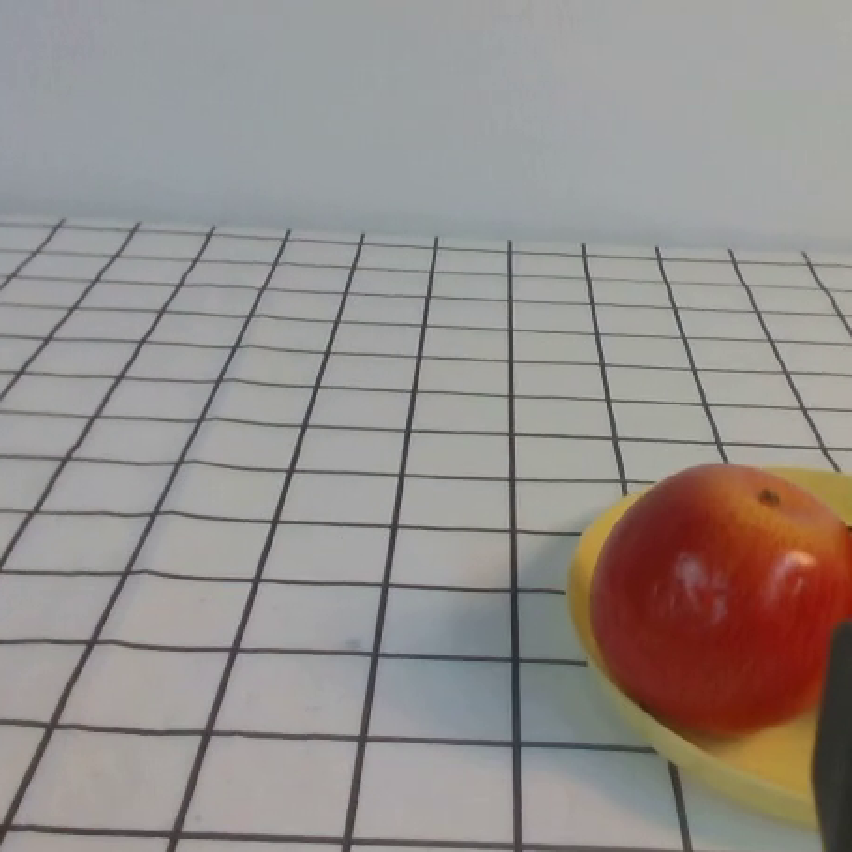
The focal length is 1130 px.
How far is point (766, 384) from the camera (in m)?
0.58
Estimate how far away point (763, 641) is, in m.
0.32
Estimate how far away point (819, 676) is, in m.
0.33
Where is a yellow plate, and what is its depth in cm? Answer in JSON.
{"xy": [761, 768], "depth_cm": 34.4}
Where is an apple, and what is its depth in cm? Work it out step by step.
Location: (727, 575)
Opposite edges: (660, 718), (784, 481)
Span in the image = sqrt((784 - 660)^2 + (718 - 481)^2) = 267 px
Physical span: about 8.1 cm
Distance = focal length * physical span / span in the image = 1130 * 8.1 / 267 = 34.3 cm
